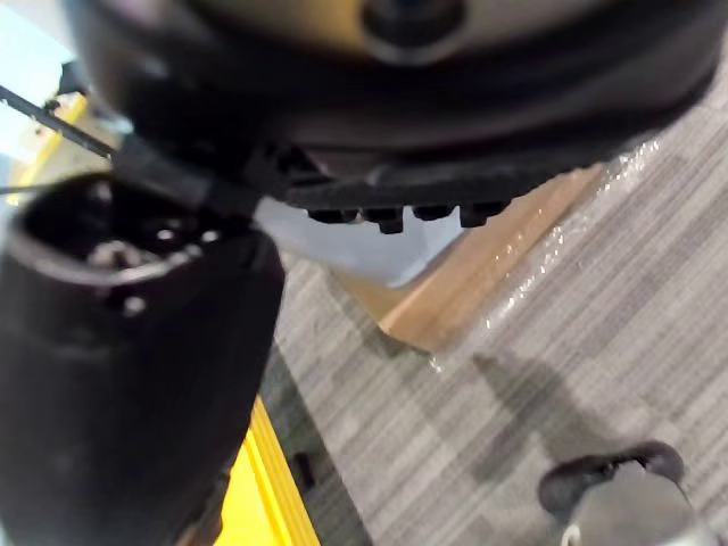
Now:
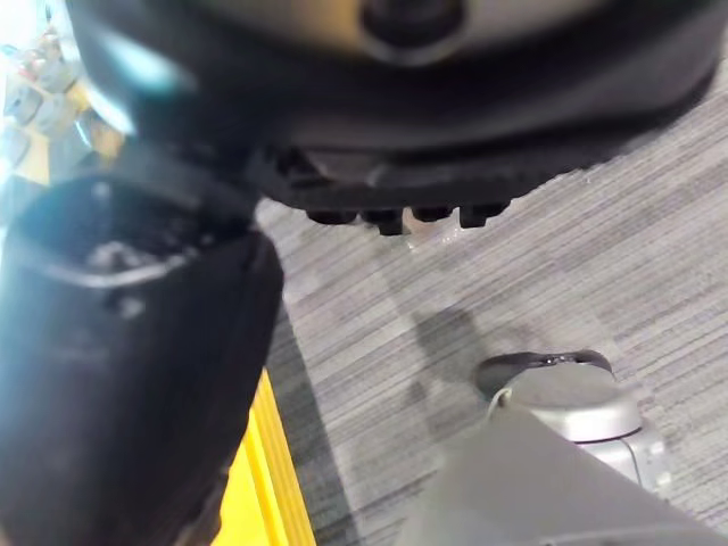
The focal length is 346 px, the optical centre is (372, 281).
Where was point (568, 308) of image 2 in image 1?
[610, 396]
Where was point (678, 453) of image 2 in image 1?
out of view
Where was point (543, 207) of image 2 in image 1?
[545, 298]
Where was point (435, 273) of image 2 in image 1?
[464, 387]
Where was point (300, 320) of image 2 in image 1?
[347, 465]
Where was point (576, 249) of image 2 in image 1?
[593, 332]
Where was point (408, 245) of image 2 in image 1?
[431, 363]
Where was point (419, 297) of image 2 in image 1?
[456, 416]
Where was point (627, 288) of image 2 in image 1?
[661, 361]
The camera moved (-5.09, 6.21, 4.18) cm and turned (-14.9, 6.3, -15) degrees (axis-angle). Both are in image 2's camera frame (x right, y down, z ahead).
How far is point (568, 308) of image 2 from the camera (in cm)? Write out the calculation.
Same point in image 1: (610, 396)
Lens distortion: small
With the camera's turn undone = (610, 396) rotated by (14.9, -6.3, 15) degrees = (523, 344)
Parallax in x = 523 − 568 = -45 px
Pixels from centre = 523 − 372 = 151 px
Depth = (focal length × move right − pixels from centre × move ahead) / parallax = (346 × (-5.09) − 151 × 4.18) / (-45) = (-1761.14 − 631.18) / (-45) = -2392.32 / (-45) = 53.2 cm
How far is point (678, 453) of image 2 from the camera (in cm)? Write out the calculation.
Same point in image 1: out of view, so can't triangulate
Depth ≈ 46.5 cm
